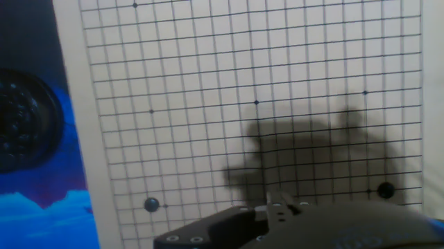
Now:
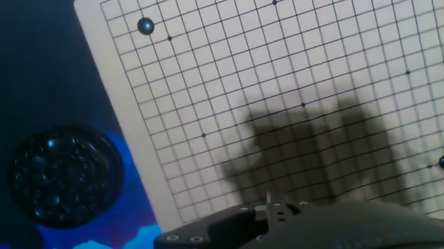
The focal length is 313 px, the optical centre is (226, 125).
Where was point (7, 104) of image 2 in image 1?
out of view
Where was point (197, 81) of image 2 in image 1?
[155, 56]
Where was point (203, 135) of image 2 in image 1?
[151, 111]
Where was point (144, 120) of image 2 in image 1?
[94, 82]
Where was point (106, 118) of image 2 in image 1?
[56, 72]
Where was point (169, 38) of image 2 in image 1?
[136, 5]
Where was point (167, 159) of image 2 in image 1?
[110, 128]
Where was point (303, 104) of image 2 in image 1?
[256, 102]
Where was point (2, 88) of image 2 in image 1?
out of view
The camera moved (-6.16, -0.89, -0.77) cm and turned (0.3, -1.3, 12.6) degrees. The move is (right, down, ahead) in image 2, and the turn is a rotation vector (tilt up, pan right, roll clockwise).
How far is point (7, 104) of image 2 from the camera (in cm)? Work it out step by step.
In image 1: out of view, so can't triangulate
Estimated depth: about 43.3 cm
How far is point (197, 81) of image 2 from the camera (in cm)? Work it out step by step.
In image 1: (155, 56)
Lens distortion: small
Without the rotation = (155, 56) rotated by (-0.3, 1.3, -12.6) degrees = (149, 74)
Disparity in x = 149 - 197 = -48 px
Pixels from centre = 149 - 226 = -77 px
Depth = (focal length * move right - pixels from centre * move ahead) / disparity = (313 * (-6.16) - (-77) * (-0.77)) / (-48) = (-1928.08 - 59.29) / (-48) = -1987.37 / (-48) = 41.4 cm
